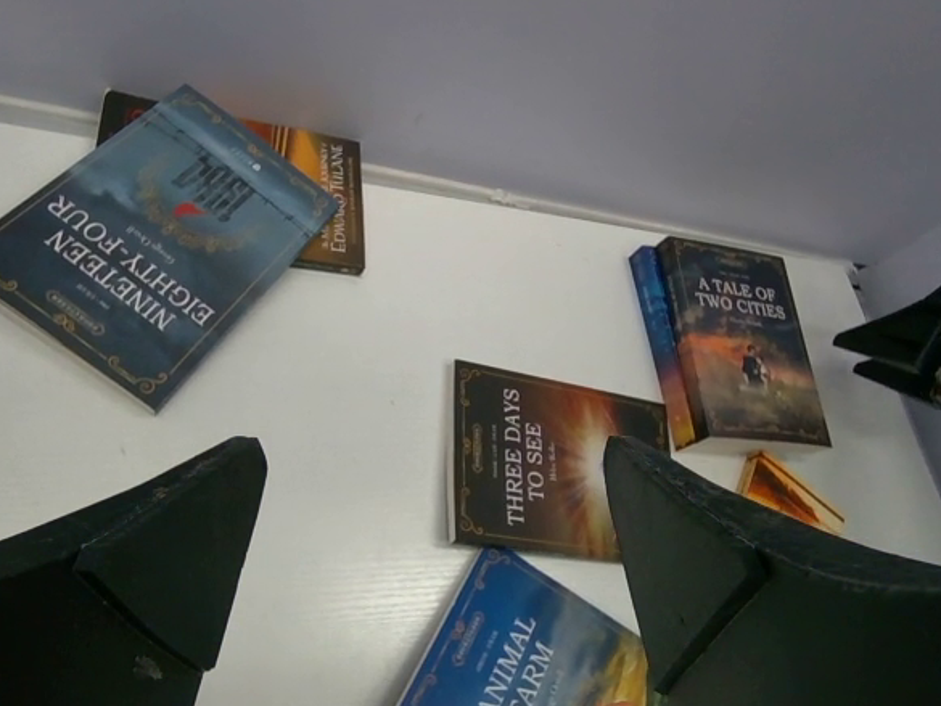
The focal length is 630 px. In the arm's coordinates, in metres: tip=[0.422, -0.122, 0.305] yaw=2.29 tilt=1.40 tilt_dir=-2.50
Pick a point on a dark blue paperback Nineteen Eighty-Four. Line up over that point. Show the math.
Dark blue paperback Nineteen Eighty-Four: pixel (137, 243)
Going straight down, the gripper lands at: (265, 615)
Gap right in the image ≈ -0.118 m
Gap up in the image ≈ 0.222 m
Image right, in the arm's axes = (cos(yaw), sin(yaw)) = (cos(2.29), sin(2.29)) = (-0.659, 0.752)
Image up, in the arm's axes = (-sin(yaw), cos(yaw)) = (-0.752, -0.659)
Move = gap right * image right + gap up * image up = -0.118 * (-0.659, 0.752) + 0.222 * (-0.752, -0.659) = (-0.089, -0.235) m
Target = tip + move = (0.422, -0.122) + (-0.089, -0.235) = (0.333, -0.357) m
Length of the move = sqrt((-0.089)^2 + (-0.235)^2) = 0.251 m
Lined up before the move (within 0.02 m)? 0.251 >= 0.02, so no
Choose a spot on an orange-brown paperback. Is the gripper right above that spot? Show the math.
Orange-brown paperback: pixel (346, 227)
Going straight down, the gripper lands at: (265, 615)
Gap right in the image ≈ 0.020 m
Gap up in the image ≈ 0.293 m
Image right, in the arm's axes = (cos(yaw), sin(yaw)) = (cos(2.29), sin(2.29)) = (-0.659, 0.752)
Image up, in the arm's axes = (-sin(yaw), cos(yaw)) = (-0.752, -0.659)
Move = gap right * image right + gap up * image up = 0.020 * (-0.659, 0.752) + 0.293 * (-0.752, -0.659) = (-0.234, -0.178) m
Target = tip + move = (0.422, -0.122) + (-0.234, -0.178) = (0.188, -0.300) m
Length of the move = sqrt((-0.234)^2 + (-0.178)^2) = 0.294 m
Lined up (within 0.02 m)? 0.294 >= 0.02, so no
